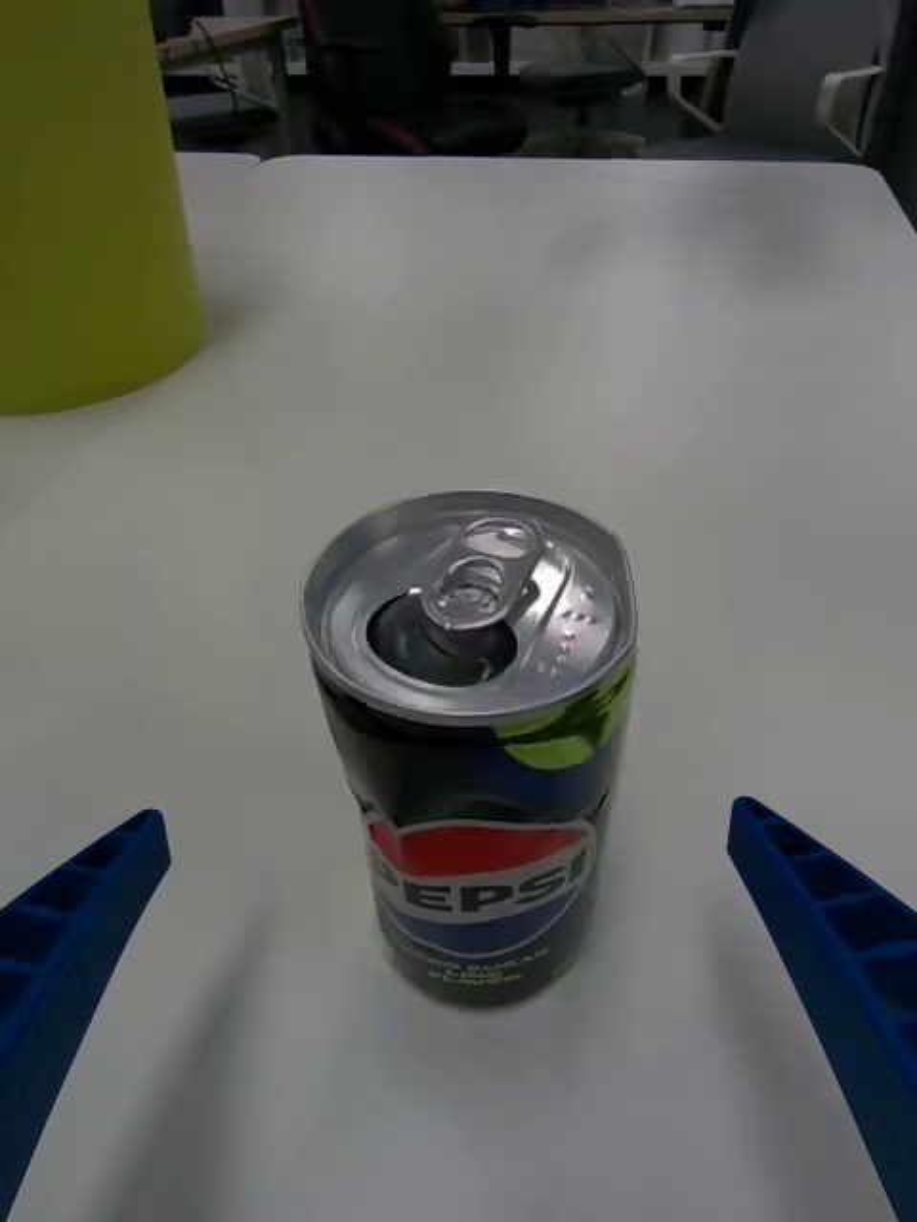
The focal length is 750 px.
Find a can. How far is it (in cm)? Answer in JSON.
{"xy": [476, 764], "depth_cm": 10.5}
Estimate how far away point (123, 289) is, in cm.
37.0
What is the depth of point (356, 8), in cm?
217.5
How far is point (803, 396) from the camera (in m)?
0.36
